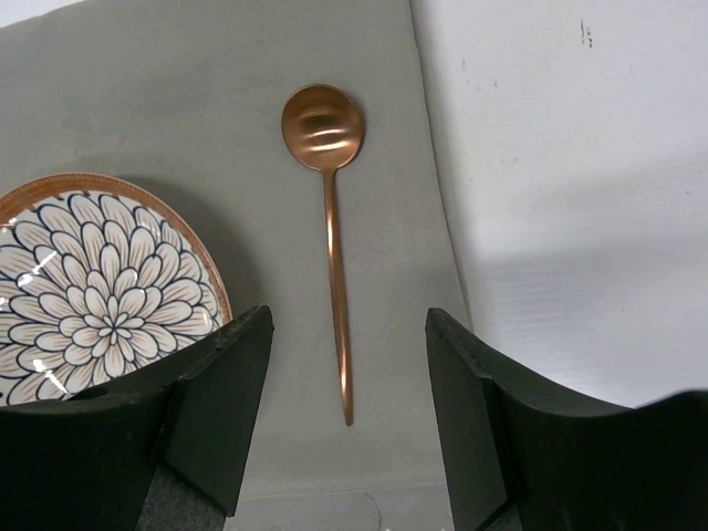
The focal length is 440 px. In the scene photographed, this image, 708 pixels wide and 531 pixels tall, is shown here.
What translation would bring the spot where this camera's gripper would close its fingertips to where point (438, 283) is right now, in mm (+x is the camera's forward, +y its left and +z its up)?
(122, -52, 6)

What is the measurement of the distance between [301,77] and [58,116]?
0.581 feet

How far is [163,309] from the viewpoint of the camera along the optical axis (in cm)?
29.2

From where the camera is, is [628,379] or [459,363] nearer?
[459,363]

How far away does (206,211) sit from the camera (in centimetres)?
29.0

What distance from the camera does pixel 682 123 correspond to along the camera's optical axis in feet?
0.810

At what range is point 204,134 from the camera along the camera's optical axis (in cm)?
28.7

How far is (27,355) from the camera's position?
305 mm

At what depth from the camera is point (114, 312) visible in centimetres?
29.6

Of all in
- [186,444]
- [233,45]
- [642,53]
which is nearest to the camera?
[186,444]

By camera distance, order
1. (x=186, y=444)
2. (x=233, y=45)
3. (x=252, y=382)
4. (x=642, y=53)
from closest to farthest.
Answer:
(x=186, y=444), (x=252, y=382), (x=642, y=53), (x=233, y=45)

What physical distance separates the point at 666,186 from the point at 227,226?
271 millimetres

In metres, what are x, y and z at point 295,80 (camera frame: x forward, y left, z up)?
(0.276, 0.043, 0.116)

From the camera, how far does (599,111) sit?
0.831 feet

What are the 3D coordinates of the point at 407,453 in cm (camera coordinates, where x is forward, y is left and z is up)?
(28.0, -2.8, -12.4)

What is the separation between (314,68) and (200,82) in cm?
7.7

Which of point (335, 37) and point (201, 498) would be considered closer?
point (201, 498)

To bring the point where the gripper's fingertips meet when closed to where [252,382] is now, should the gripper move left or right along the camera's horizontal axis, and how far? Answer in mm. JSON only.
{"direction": "left", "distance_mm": 27}

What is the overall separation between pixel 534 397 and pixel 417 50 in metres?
0.246

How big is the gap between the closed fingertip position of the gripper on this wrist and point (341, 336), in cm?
13.3

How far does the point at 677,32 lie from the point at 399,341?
24.1 cm

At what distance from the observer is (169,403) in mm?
75

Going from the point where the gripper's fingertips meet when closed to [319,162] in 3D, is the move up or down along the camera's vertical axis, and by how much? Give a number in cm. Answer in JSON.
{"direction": "up", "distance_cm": 8.0}

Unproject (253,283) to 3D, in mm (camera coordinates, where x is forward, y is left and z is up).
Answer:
(288, 73, -14)

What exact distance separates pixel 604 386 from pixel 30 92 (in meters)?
0.431

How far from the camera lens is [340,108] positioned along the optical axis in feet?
0.830

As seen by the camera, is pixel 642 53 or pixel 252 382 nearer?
pixel 252 382
